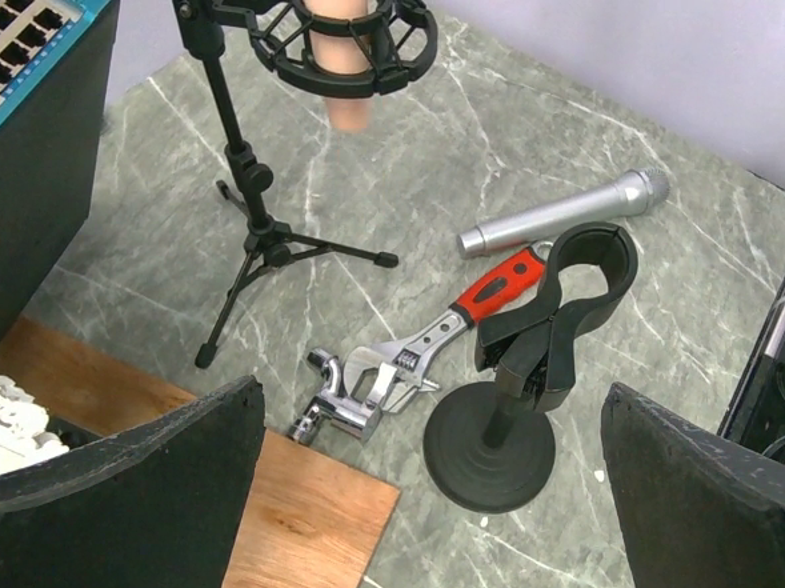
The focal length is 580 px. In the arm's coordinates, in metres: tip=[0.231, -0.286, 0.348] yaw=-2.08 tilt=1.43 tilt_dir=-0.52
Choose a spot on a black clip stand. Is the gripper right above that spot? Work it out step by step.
Black clip stand: at (491, 436)
Where the gripper would land: (399, 574)
Gap right in the image: about 0.064 m
Gap up in the image: about 0.098 m
Image right, in the arm's axes = (cos(yaw), sin(yaw)) = (cos(-2.08), sin(-2.08)) = (-0.487, -0.873)
Image up, in the arm's axes = (-sin(yaw), cos(yaw)) = (0.873, -0.487)
Move = gap right * image right + gap up * image up = 0.064 * (-0.487, -0.873) + 0.098 * (0.873, -0.487) = (0.054, -0.104) m
Target = tip + move = (0.231, -0.286) + (0.054, -0.104) = (0.285, -0.390) m
Distance to move = sqrt(0.054^2 + (-0.104)^2) = 0.117 m
Lined up (within 0.02 m)? 0.117 >= 0.02, so no
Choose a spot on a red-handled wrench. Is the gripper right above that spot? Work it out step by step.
Red-handled wrench: at (412, 352)
Where the gripper would land: (399, 574)
Gap right in the image: about -0.001 m
Gap up in the image: about 0.178 m
Image right, in the arm's axes = (cos(yaw), sin(yaw)) = (cos(-2.08), sin(-2.08)) = (-0.487, -0.873)
Image up, in the arm's axes = (-sin(yaw), cos(yaw)) = (0.873, -0.487)
Move = gap right * image right + gap up * image up = -0.001 * (-0.487, -0.873) + 0.178 * (0.873, -0.487) = (0.156, -0.086) m
Target = tip + move = (0.231, -0.286) + (0.156, -0.086) = (0.387, -0.372) m
Distance to move = sqrt(0.156^2 + (-0.086)^2) = 0.178 m
Lined up (within 0.02 m)? 0.178 >= 0.02, so no
